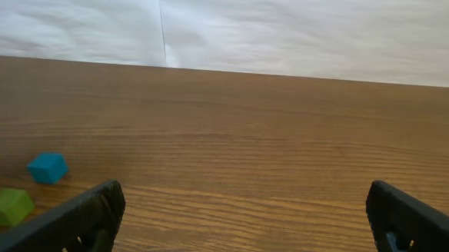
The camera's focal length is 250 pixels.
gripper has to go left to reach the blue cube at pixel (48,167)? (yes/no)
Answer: Yes.
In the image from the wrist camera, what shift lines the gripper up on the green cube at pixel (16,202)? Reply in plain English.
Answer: For a straight-on approach to the green cube at pixel (16,202), shift the end effector 23.6 cm to the left and 12.5 cm down.
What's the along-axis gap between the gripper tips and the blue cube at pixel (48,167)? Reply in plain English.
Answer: Only counting the approach direction, the blue cube at pixel (48,167) is forward of the fingertip plane by 15.9 cm.
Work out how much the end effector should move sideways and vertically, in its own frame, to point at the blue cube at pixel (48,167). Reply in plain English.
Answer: The sideways and vertical offset from the gripper's axis to the blue cube at pixel (48,167) is 24.1 cm to the left and 12.5 cm down.
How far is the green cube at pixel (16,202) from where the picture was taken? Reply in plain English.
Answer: The z-distance from the camera to the green cube at pixel (16,202) is 25.6 cm.
